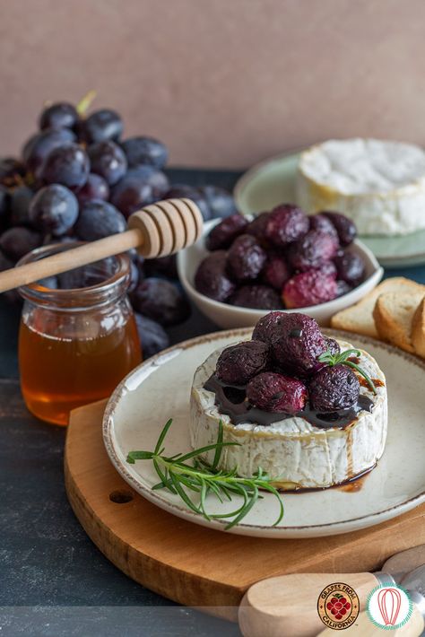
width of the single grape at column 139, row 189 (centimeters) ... 3
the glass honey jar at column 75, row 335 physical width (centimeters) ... 7
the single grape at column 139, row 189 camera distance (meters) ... 0.86
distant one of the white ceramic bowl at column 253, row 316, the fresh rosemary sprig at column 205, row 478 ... white ceramic bowl
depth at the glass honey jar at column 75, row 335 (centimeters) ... 73
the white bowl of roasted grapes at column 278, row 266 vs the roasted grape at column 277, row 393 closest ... roasted grape
